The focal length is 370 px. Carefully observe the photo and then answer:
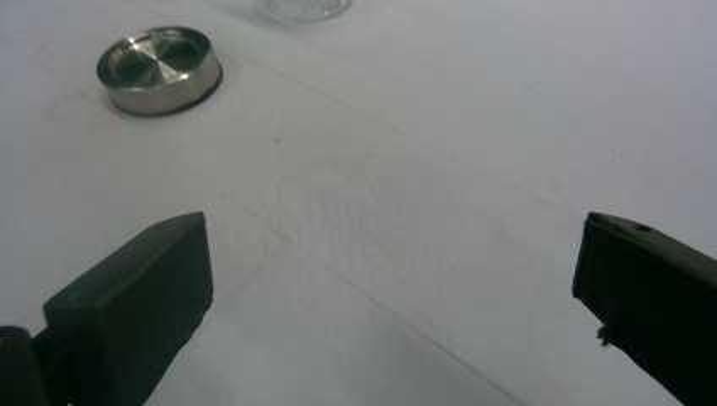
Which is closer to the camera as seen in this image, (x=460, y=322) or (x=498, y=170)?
(x=460, y=322)

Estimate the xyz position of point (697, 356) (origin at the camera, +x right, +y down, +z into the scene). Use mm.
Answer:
(60, 27, 64)

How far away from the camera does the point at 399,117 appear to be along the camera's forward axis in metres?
0.223

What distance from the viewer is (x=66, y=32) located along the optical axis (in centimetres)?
28.8

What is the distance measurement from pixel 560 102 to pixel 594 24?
0.106m

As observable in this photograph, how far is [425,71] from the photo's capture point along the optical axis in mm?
249

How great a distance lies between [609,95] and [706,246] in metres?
0.107

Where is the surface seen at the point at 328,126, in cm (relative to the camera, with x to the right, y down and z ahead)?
(-1.7, -4.7, 22.1)

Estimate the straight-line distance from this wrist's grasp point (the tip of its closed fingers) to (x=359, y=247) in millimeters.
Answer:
63

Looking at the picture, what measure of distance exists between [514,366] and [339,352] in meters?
0.069

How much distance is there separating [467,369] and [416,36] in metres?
0.232

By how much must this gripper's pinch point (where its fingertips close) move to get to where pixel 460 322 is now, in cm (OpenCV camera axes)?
(3.4, 4.1, 4.1)

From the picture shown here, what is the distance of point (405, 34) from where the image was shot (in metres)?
0.276

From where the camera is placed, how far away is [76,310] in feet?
0.180

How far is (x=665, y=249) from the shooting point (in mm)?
70

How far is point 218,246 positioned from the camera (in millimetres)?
176

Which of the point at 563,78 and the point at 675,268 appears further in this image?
the point at 563,78

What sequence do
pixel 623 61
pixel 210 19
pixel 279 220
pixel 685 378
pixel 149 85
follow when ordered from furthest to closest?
pixel 210 19 > pixel 623 61 > pixel 149 85 > pixel 279 220 > pixel 685 378

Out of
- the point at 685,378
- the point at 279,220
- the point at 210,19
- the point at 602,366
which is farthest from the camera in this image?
the point at 210,19

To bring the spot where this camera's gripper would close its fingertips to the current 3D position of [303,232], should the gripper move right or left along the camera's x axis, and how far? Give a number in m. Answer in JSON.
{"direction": "left", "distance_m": 0.035}

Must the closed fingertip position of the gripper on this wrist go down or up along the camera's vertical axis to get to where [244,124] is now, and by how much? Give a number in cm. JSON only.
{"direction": "up", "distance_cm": 5.7}

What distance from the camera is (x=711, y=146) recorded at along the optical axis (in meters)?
0.204

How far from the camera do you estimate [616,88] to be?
23.5cm

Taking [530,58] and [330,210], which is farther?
[530,58]

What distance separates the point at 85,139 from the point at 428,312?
0.728 feet

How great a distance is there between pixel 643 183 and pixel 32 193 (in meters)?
0.326

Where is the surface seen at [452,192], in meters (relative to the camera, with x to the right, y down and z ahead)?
(0.050, -0.006, 0.191)
